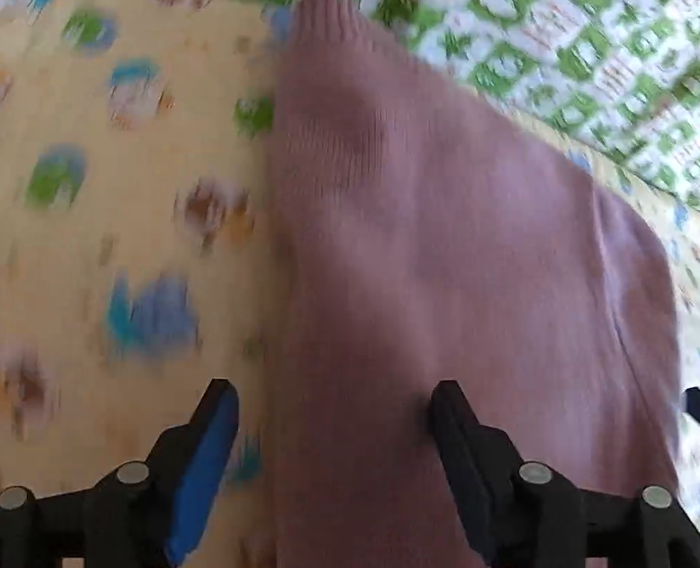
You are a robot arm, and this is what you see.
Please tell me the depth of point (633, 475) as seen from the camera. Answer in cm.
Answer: 15.4 cm
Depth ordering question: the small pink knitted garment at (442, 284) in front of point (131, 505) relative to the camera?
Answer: no
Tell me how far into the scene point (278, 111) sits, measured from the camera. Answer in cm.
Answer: 16.5 cm
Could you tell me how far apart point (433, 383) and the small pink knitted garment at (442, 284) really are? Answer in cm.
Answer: 3.8 cm
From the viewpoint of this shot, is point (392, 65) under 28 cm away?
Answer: yes
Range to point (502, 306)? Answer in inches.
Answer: 6.2 in
